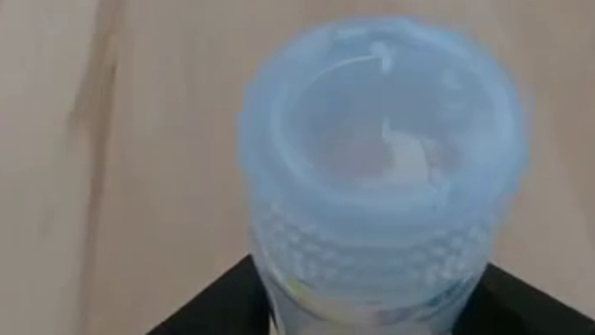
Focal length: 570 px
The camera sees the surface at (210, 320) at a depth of 7 centimetres.
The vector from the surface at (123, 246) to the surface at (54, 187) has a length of 3 centimetres.
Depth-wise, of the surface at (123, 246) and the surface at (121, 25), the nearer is the surface at (123, 246).
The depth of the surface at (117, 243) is 16 centimetres.
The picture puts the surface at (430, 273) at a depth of 6 centimetres.
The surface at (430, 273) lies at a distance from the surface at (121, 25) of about 18 centimetres.
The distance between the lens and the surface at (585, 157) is 17 centimetres.
